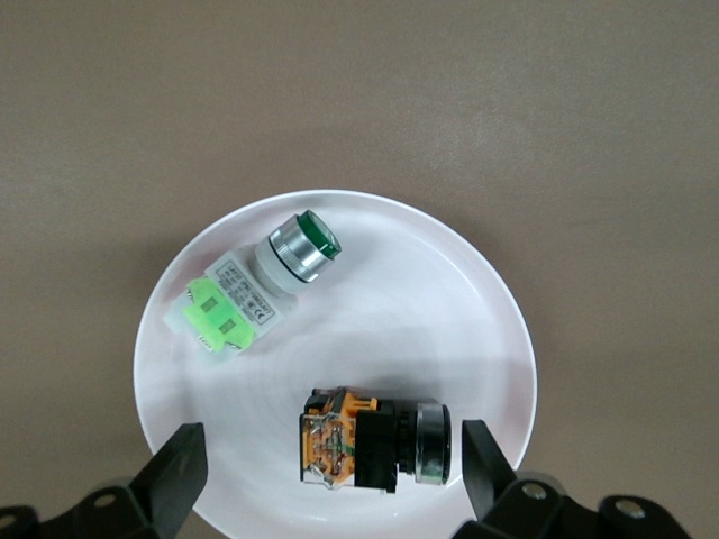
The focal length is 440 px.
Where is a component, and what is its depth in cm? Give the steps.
Position in the image: (357, 435)
Edge pixels: (300, 436), (449, 444)
Size in pixels = sqrt((449 - 300)^2 + (444 - 436)^2) = 149 px
Actual size: about 6.6 cm
Depth = focal length * actual size / size in pixels = 440 * 6.6 / 149 = 19.5 cm
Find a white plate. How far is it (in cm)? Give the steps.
Position in the image: (410, 314)
Edge pixels: (135, 364), (534, 364)
Size in pixels = 534 - 135 = 399 px
Actual size: about 18.2 cm
Depth = focal length * actual size / size in pixels = 440 * 18.2 / 399 = 20.1 cm
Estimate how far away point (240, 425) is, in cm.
22.2
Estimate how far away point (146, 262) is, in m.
0.212
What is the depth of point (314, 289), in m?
0.207
